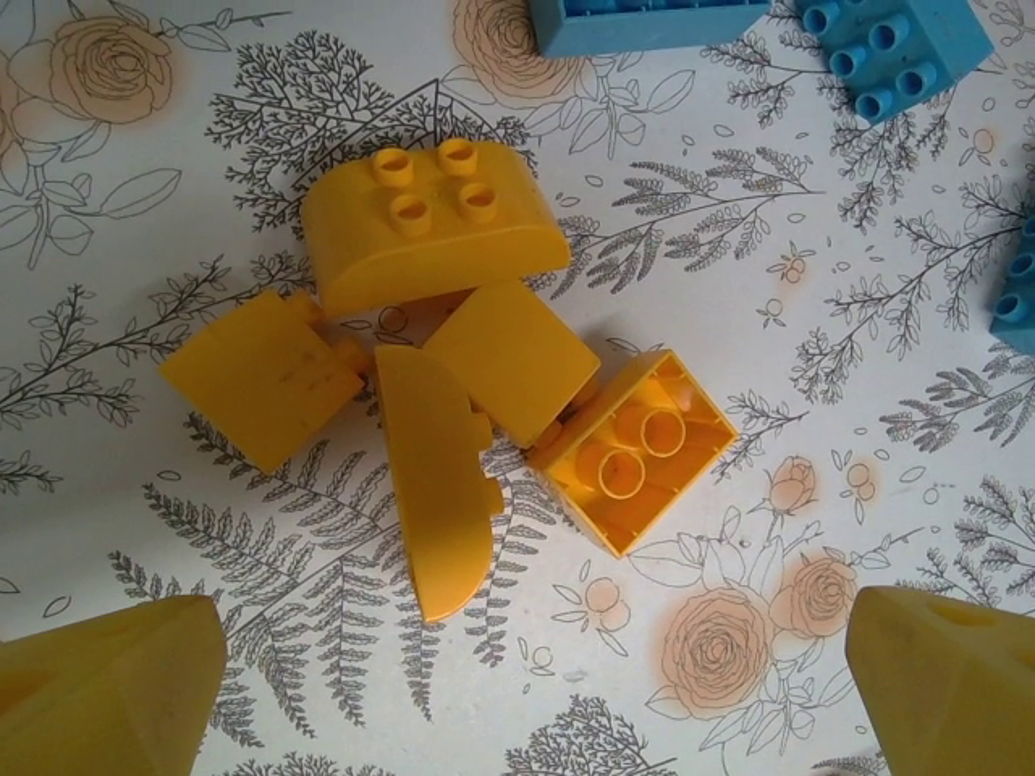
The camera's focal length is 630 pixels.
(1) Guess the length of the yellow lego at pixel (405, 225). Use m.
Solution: 0.058 metres
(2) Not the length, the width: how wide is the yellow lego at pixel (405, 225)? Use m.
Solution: 0.035 metres
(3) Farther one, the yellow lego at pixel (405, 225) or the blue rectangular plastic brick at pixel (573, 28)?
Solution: the blue rectangular plastic brick
